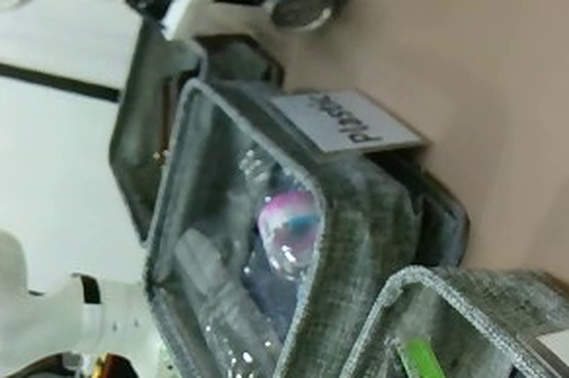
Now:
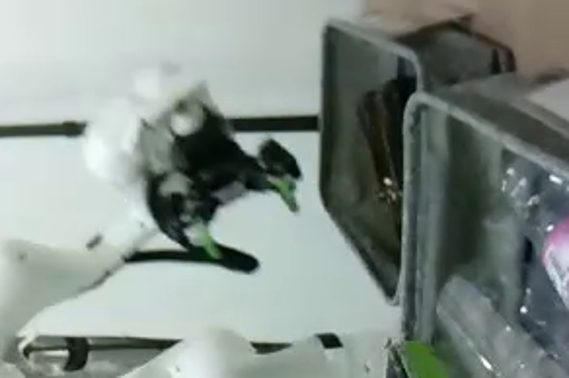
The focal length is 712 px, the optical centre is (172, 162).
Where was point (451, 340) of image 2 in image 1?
[182, 280]
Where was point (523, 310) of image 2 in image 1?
[246, 270]
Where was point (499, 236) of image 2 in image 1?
[237, 207]
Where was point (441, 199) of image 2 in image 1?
[196, 167]
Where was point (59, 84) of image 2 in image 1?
out of view
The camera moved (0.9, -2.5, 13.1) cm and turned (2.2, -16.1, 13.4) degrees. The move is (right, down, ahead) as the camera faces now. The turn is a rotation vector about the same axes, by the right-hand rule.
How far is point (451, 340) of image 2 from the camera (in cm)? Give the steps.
Match in image 1: (182, 280)
Lens distortion: too large to triangulate
Depth by eye ≈ 50.0 cm
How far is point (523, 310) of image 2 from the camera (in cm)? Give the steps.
Match in image 1: (246, 270)
Lens distortion: too large to triangulate
Depth by eye ≈ 47.1 cm
